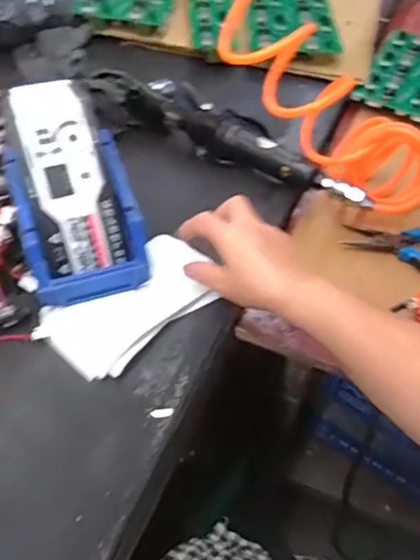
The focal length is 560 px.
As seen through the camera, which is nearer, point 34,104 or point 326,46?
point 34,104

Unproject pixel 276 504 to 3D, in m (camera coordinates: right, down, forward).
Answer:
(0.135, 0.457, 1.124)

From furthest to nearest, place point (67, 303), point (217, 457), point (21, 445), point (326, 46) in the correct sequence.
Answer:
point (217, 457)
point (326, 46)
point (67, 303)
point (21, 445)

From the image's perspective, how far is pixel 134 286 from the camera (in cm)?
51.3

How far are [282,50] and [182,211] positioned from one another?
21.4 centimetres

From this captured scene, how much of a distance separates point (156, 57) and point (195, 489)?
31.80 inches

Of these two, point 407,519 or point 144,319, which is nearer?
point 144,319

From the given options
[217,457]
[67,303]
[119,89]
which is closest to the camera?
[67,303]

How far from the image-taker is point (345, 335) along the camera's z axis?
0.42 metres

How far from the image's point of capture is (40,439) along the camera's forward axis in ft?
1.50

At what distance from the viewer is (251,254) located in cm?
45.4

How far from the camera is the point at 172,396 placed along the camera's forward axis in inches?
18.30

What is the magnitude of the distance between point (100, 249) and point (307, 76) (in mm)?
441

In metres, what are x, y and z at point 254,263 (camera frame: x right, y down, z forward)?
(0.036, -0.013, 0.451)

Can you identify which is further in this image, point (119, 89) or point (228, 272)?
point (119, 89)

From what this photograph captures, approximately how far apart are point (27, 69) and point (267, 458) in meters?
0.83

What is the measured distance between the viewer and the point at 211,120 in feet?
2.06

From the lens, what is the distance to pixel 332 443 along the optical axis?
1084mm

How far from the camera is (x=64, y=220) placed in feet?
1.65

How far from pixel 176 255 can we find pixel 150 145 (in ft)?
0.66

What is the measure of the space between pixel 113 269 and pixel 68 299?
47 mm

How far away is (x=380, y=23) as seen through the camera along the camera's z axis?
913 mm

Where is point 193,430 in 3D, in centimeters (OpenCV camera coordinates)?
(-3.4, 30.4, 113.0)
